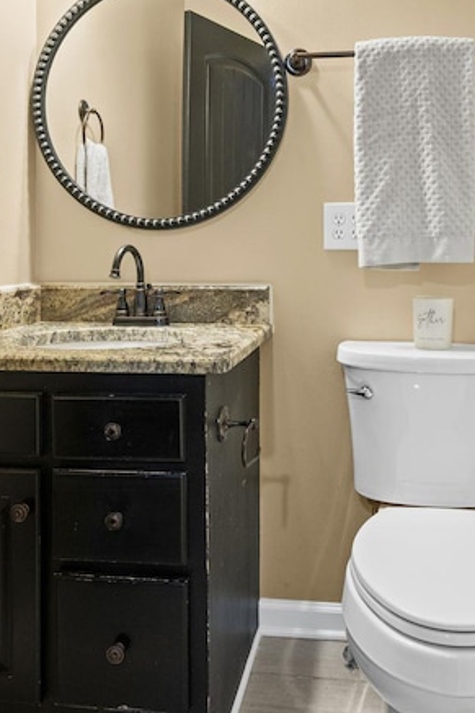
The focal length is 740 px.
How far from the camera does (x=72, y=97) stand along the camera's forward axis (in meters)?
2.01

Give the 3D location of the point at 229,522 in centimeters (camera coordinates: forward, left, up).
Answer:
(170, 1, -35)

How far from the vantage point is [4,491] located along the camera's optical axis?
1.60 metres

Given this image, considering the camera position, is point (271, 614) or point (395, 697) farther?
point (271, 614)

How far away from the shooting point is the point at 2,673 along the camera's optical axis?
1666mm

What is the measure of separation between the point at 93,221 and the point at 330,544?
3.59 ft

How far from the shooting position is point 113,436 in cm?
153

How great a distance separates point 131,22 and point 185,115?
0.30m

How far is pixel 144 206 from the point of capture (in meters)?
2.00

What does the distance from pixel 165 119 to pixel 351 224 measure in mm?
577

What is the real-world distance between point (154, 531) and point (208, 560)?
121 millimetres

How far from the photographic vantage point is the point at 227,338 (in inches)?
67.8

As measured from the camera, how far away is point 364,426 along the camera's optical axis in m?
1.81

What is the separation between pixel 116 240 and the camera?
207 cm

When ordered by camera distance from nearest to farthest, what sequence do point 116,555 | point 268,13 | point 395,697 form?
1. point 395,697
2. point 116,555
3. point 268,13

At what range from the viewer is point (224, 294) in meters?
1.98

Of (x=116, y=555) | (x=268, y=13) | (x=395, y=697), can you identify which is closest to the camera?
(x=395, y=697)

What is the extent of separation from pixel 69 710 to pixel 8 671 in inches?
5.7

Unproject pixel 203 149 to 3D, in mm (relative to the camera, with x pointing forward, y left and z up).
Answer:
(1930, 91, 563)

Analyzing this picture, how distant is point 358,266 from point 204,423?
674 millimetres

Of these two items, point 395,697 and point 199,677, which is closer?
point 395,697

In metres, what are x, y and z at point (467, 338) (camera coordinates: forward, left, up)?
(1.90, -0.61, 0.05)

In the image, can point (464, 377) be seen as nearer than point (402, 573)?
No
